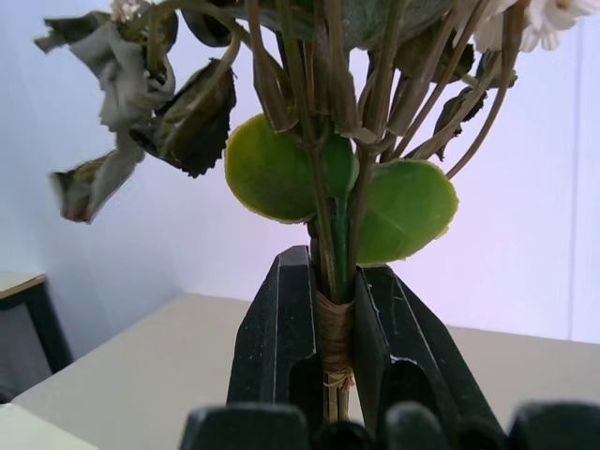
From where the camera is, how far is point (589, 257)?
0.51 m

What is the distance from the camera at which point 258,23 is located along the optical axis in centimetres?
6.9

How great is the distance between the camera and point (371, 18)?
0.07 metres

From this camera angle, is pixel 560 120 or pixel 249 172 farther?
pixel 560 120

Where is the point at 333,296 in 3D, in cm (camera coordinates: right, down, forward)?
(0.8, 1.6, 8.2)

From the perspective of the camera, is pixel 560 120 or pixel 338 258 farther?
pixel 560 120

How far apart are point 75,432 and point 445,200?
2.060 ft

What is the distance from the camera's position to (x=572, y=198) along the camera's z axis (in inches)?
19.65

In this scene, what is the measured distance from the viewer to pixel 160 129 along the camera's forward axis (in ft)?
0.29

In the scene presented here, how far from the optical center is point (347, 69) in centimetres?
6.6

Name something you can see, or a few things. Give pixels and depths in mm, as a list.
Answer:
- bushy bouquet (334, 328): 81 mm

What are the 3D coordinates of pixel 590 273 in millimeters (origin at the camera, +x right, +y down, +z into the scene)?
(415, 70, 514)

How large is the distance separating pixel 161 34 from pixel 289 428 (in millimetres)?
82

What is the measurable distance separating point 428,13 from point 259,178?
1.83 inches

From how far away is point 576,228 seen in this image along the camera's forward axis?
0.51m

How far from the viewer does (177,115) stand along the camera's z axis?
8.8cm

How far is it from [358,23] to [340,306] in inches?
2.21
